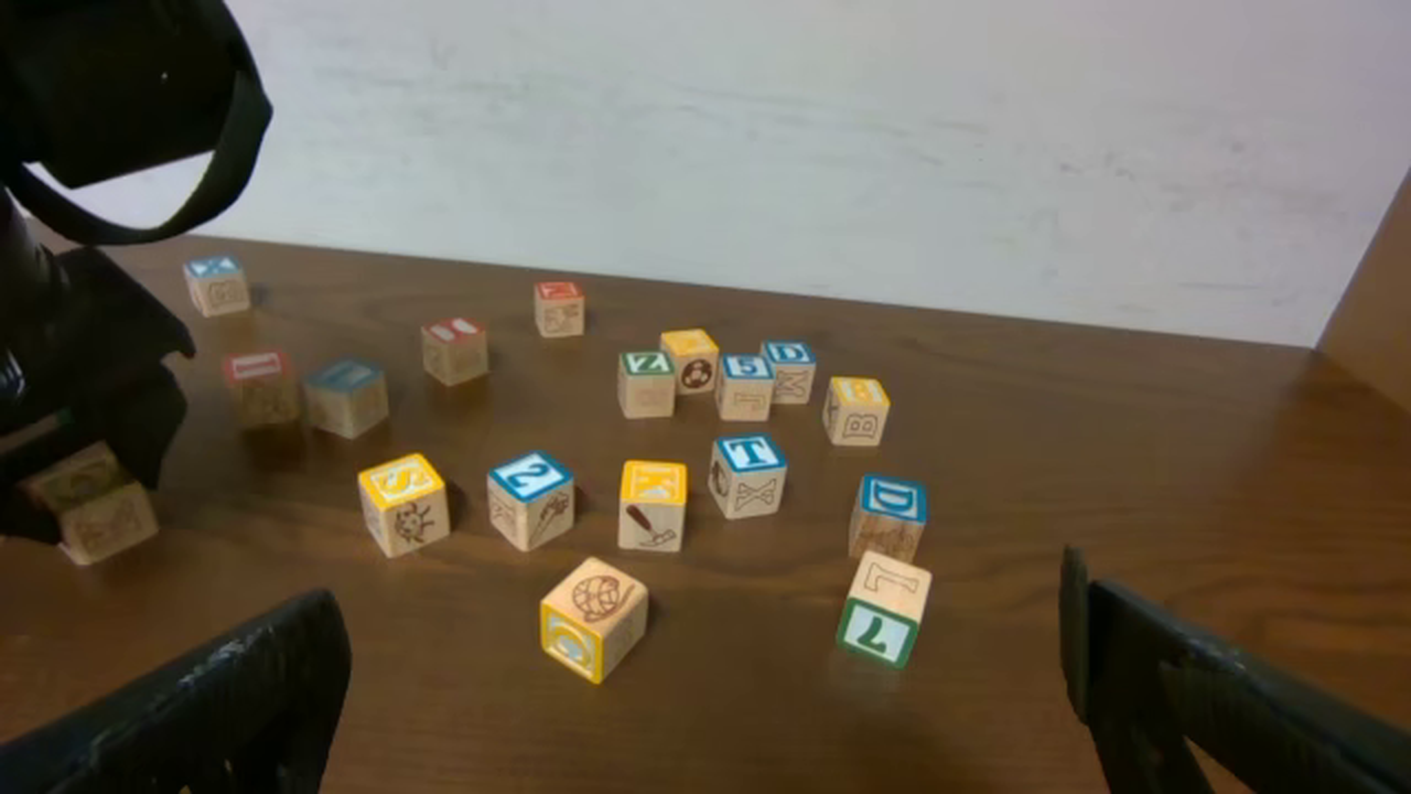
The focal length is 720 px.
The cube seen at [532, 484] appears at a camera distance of 0.325 metres.
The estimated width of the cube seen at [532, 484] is 0.042 metres.
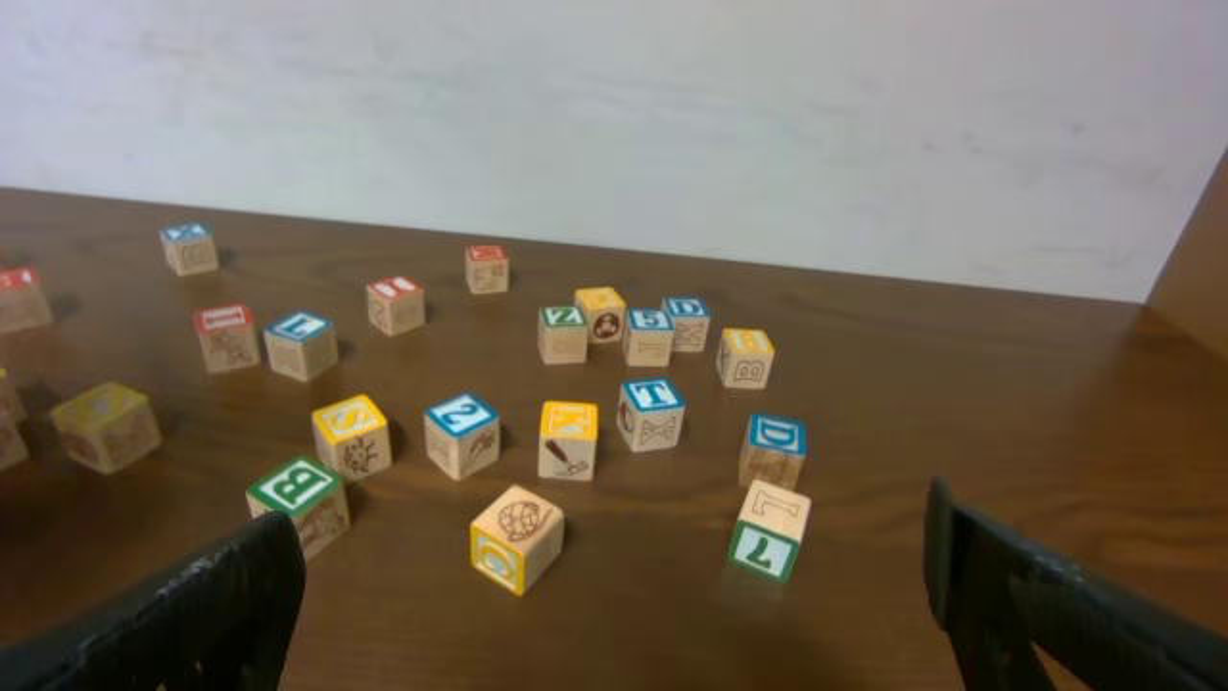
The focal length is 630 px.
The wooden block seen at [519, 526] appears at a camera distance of 0.271 metres.
